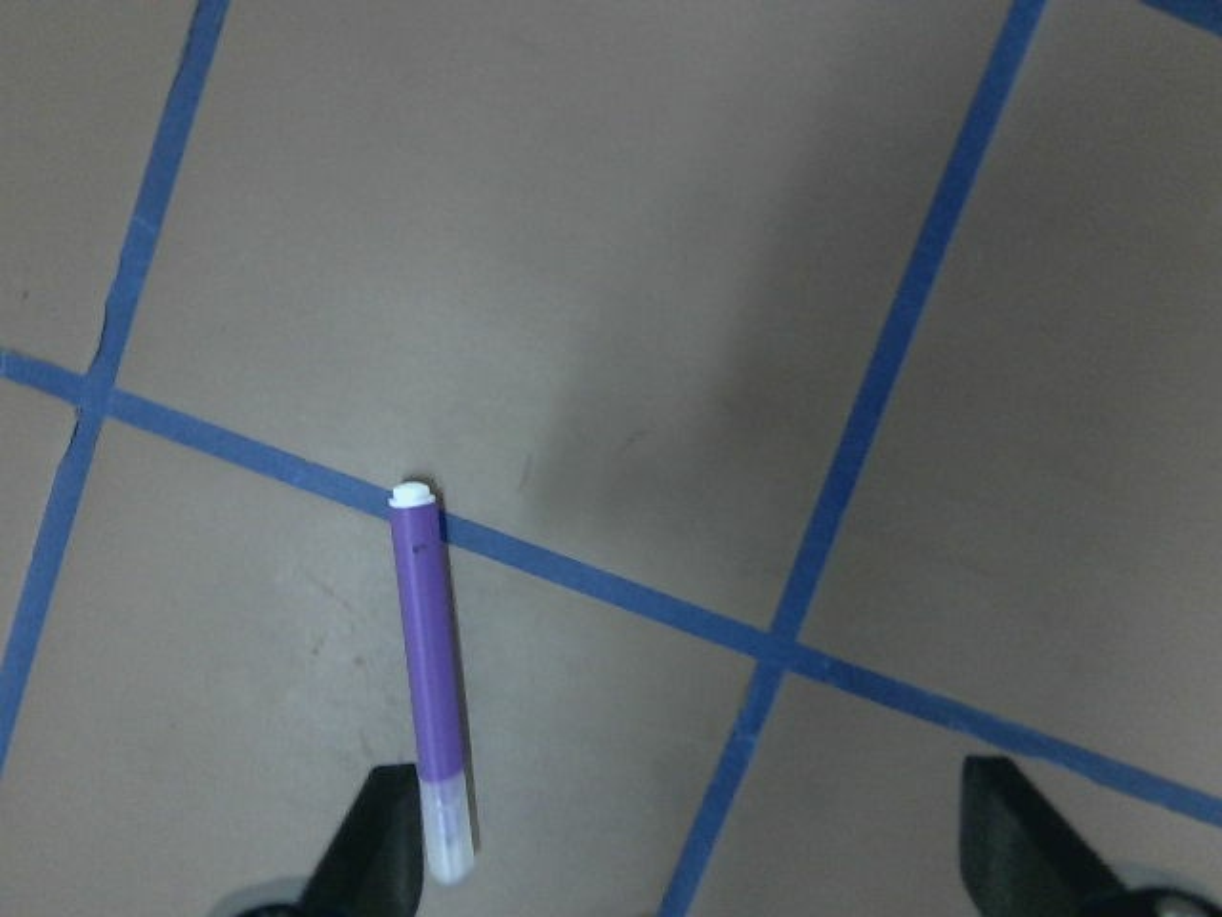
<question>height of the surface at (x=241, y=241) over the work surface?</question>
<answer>Its height is 0.0 centimetres.</answer>
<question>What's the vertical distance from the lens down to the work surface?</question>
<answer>The camera is at 29.0 centimetres.</answer>
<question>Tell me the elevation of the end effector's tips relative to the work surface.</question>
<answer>I'd estimate 13.9 centimetres.</answer>
